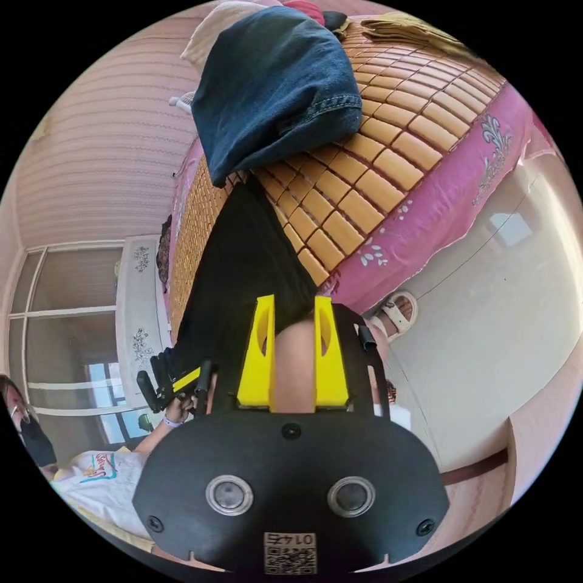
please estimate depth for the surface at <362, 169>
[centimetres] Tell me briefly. From the viewpoint of this photo, the surface at <362, 169> is 11.4 centimetres away.
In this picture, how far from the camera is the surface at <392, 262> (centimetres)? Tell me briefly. The range from the camera to the surface at <392, 262> is 14.8 centimetres.
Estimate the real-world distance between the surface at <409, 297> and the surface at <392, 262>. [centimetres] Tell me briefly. The estimated distance from the surface at <392, 262> to the surface at <409, 297> is 45.6 centimetres.
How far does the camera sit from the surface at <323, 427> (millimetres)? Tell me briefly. From the viewpoint of this photo, the surface at <323, 427> is 44 millimetres away.
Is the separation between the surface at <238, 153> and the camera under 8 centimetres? no
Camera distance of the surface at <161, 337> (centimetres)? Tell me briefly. The surface at <161, 337> lies at roughly 126.1 centimetres from the camera.
